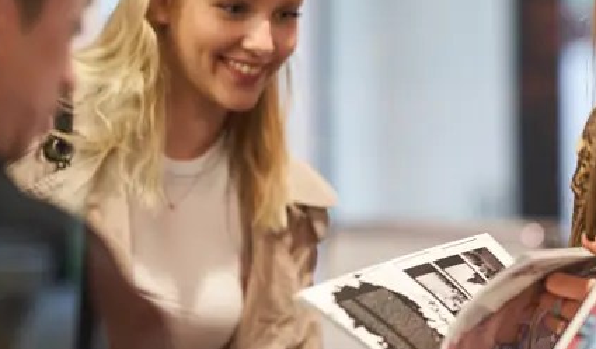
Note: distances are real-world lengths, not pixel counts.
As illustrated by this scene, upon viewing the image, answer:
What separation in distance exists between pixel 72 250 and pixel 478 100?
714 millimetres

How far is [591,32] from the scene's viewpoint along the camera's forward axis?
77.1 inches

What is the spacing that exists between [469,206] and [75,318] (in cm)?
72

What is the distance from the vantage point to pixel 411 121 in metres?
2.22

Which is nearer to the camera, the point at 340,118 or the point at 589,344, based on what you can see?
the point at 589,344

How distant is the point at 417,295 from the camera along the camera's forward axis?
6.26ft

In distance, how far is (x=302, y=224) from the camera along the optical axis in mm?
1959

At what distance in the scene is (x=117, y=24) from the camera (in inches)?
72.4

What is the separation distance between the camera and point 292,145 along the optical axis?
1973 millimetres

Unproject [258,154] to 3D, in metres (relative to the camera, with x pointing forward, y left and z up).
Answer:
(1.94, 0.05, 0.02)

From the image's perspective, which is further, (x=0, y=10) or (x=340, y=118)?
(x=340, y=118)

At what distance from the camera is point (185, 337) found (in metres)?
1.75

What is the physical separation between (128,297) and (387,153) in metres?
0.60

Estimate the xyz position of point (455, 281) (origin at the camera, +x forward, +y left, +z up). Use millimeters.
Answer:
(1921, -189, -129)

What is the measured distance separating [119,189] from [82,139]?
70 mm

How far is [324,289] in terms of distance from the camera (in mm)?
1930

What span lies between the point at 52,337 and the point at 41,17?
1.03 feet

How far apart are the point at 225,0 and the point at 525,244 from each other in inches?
18.6

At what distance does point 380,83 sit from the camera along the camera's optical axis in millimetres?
2145

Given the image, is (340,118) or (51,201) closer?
(51,201)

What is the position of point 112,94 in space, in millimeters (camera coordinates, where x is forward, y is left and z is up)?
(1851, 211, 92)
